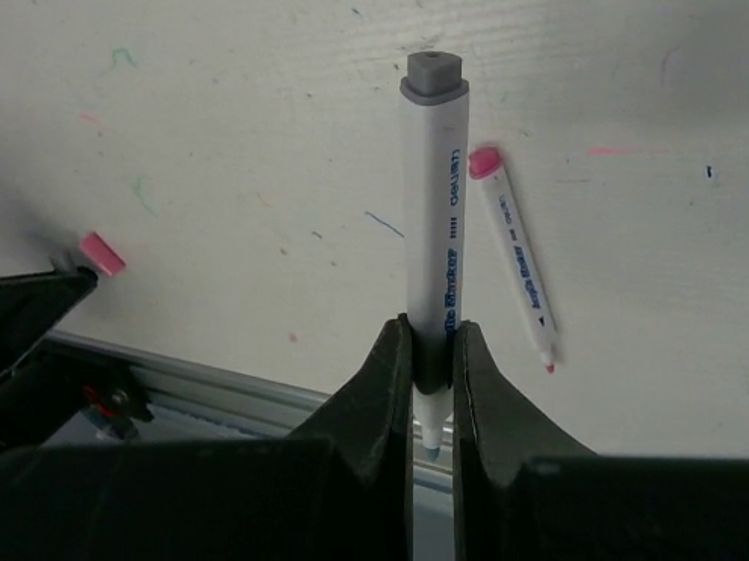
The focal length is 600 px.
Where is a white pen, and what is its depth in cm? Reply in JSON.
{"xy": [489, 171], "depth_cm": 21.8}
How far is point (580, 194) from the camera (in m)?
0.217
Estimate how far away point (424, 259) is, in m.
0.122
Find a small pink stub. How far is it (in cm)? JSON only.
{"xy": [91, 244], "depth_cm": 39.2}
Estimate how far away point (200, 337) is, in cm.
41.2
